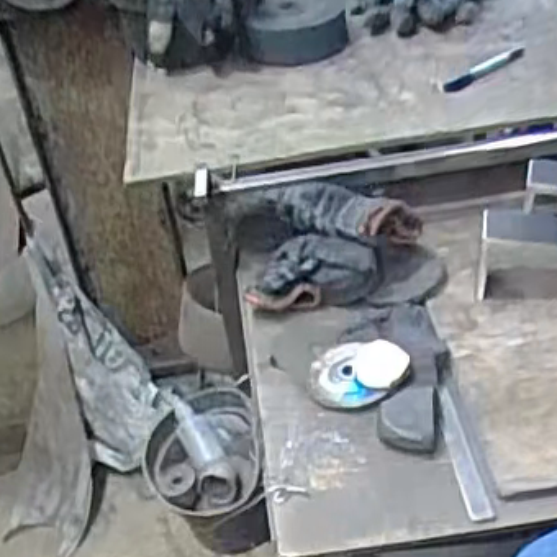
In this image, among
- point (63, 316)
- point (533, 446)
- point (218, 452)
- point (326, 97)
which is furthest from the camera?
point (63, 316)

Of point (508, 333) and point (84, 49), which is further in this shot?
point (84, 49)

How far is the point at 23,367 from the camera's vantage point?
161.8 cm

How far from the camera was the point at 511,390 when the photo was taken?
0.81 metres

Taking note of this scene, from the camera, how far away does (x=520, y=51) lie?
1.15m

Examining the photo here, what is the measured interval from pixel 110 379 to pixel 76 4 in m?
0.60

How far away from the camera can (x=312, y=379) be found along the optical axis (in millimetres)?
870

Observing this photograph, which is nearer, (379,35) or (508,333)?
(508,333)

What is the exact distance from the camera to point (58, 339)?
1.57 meters

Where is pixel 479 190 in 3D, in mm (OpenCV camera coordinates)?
(226, -98, 1036)

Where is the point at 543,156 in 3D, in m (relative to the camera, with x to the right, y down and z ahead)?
(0.285, -0.131, 0.991)

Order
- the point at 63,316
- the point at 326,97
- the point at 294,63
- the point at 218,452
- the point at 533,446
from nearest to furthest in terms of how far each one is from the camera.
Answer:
the point at 533,446 → the point at 218,452 → the point at 326,97 → the point at 294,63 → the point at 63,316

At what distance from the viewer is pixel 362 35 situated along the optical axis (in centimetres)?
125.1

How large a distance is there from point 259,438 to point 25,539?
2.978ft

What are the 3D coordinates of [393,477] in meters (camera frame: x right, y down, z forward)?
(0.097, 0.167, 0.758)

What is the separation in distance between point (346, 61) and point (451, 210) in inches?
11.85

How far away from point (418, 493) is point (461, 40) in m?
0.67

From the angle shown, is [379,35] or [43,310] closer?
[379,35]

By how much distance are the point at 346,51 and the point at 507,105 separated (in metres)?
0.29

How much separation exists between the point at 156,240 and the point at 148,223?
0.04m

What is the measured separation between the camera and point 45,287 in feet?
5.21

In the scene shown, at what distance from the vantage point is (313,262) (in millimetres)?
932

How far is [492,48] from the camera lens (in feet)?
3.84
